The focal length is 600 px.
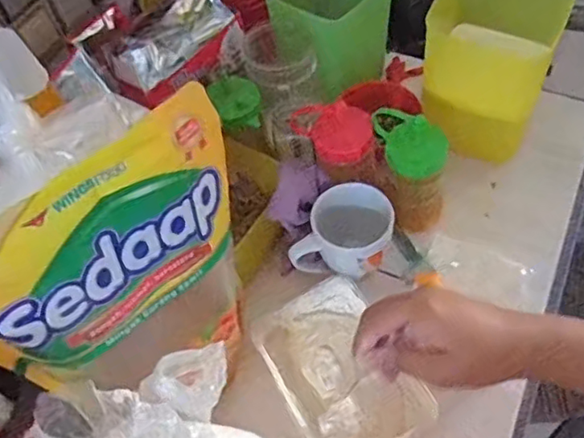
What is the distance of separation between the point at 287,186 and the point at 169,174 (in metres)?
0.184

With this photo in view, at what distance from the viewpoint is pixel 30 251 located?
1.192 feet

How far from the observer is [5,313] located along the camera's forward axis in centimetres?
37.2

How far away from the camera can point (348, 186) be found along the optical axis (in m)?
0.573

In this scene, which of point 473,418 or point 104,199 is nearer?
point 104,199

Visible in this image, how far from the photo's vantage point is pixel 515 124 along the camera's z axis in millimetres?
639

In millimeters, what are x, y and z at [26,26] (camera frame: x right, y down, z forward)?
(-253, -185, 605)

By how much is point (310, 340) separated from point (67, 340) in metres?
0.235

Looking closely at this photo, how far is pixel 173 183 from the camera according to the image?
408mm

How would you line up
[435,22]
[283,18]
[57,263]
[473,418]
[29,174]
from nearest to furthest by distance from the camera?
[57,263] → [29,174] → [473,418] → [435,22] → [283,18]

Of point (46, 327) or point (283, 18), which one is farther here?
point (283, 18)

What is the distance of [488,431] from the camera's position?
20.51 inches

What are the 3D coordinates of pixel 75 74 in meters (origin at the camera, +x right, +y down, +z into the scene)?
(-0.190, -0.127, 0.551)

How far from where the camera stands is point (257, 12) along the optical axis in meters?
0.670

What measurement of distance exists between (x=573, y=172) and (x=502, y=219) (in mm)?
111

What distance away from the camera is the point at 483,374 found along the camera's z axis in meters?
0.400

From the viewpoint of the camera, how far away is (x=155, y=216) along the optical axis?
16.09 inches

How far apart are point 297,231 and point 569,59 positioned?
0.638 metres

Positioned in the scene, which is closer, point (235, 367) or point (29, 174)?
point (29, 174)

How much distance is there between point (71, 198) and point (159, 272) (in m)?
0.089

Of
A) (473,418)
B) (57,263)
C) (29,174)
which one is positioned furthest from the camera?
(473,418)

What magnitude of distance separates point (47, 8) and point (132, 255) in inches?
13.36

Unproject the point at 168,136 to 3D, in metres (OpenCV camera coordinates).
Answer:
(-0.076, -0.052, 0.386)
